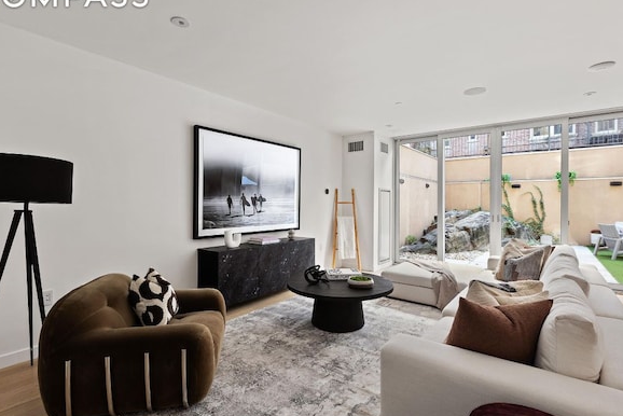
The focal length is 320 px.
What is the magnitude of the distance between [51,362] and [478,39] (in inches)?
140

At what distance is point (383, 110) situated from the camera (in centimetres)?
445

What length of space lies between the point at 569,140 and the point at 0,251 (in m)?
6.60

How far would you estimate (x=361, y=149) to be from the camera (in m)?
5.90

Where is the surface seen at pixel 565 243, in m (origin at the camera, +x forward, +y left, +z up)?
(4.64, -3.70, -0.51)

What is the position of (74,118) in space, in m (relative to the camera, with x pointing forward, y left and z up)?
(2.77, 2.00, 0.76)

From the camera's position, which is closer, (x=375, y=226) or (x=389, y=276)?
(x=389, y=276)

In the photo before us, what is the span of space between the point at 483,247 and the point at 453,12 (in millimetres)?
4163

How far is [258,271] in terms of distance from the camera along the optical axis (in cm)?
391

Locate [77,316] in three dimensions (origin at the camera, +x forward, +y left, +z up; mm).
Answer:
(1809, 1303, -604)

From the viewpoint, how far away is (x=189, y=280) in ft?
12.0

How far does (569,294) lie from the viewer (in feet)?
5.58

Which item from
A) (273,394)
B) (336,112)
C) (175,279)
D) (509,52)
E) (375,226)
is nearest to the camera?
(273,394)

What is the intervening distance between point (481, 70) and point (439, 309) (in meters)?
2.56

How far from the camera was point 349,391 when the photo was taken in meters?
2.09

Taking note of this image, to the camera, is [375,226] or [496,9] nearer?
[496,9]

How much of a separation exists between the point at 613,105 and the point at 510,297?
13.3 ft

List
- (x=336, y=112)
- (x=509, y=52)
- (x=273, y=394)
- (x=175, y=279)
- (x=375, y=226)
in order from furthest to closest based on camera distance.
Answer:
(x=375, y=226) > (x=336, y=112) > (x=175, y=279) > (x=509, y=52) > (x=273, y=394)

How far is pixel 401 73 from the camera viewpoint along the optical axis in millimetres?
3215

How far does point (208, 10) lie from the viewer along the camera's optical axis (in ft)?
7.24

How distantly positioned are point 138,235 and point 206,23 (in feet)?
6.71

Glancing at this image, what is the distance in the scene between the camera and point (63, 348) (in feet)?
5.72

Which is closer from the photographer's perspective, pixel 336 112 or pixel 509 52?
pixel 509 52
